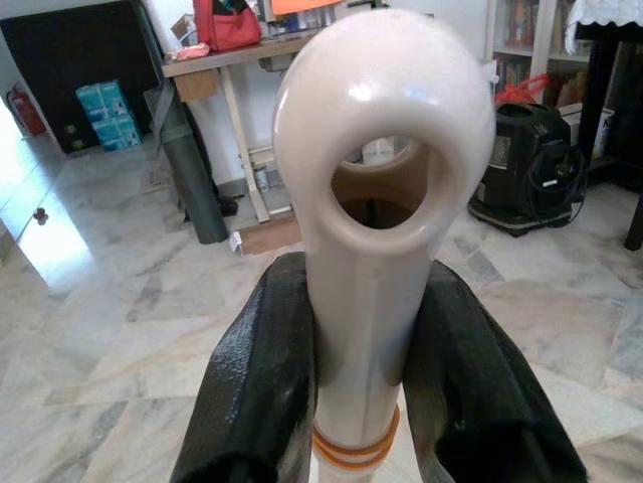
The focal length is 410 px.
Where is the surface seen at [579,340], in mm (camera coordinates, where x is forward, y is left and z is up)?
(1035, -648, -255)

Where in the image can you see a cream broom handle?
(377, 191)

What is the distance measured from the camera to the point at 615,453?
32.23 inches

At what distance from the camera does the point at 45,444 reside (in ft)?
3.203

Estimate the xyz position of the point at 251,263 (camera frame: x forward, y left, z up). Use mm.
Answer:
(1508, 266, -85)

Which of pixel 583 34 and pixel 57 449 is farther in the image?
pixel 583 34

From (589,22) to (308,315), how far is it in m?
1.593

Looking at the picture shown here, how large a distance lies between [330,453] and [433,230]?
0.233 ft

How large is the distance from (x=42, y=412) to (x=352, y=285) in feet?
4.277

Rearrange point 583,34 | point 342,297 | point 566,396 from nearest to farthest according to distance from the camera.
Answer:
point 342,297 → point 566,396 → point 583,34

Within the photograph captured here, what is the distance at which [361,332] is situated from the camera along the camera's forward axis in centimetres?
7.1

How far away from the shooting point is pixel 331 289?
0.067 m

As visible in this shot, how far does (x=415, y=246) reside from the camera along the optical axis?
61 mm

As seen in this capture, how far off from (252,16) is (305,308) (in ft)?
4.997

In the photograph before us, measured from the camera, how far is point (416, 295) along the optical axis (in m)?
0.069

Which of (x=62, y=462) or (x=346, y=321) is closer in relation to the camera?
(x=346, y=321)

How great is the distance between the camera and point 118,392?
107.4 centimetres

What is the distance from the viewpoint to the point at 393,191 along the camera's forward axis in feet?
0.226
